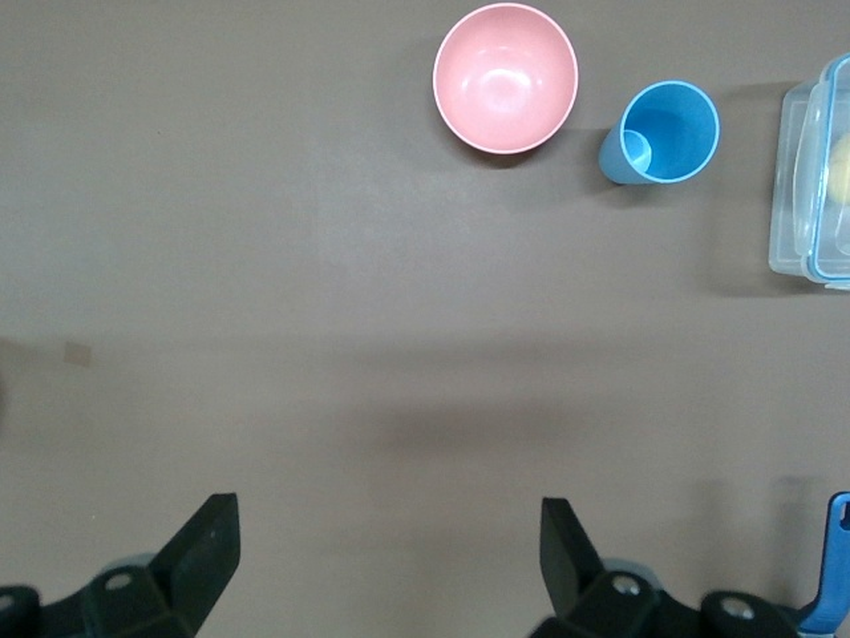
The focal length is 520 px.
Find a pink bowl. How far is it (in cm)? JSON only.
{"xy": [506, 67], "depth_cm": 51.1}
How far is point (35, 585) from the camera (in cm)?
60.5
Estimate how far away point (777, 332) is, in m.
0.550
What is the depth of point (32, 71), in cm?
53.8
